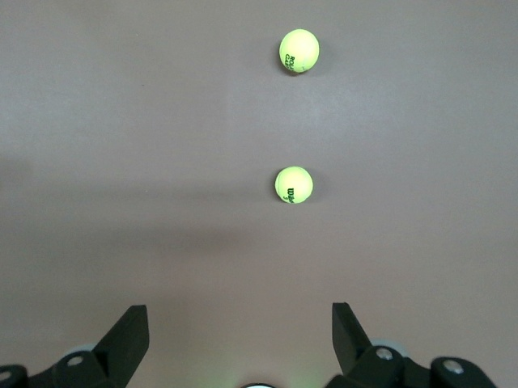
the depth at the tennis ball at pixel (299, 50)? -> The depth is 513 mm.
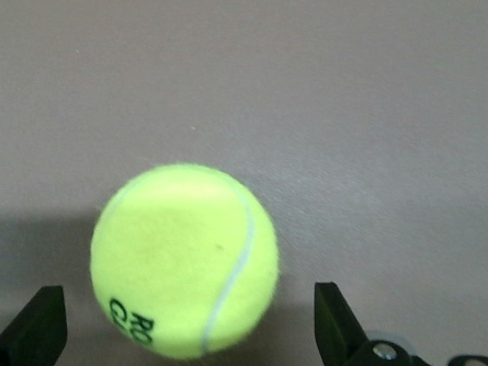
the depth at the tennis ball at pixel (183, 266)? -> The depth is 130 mm.
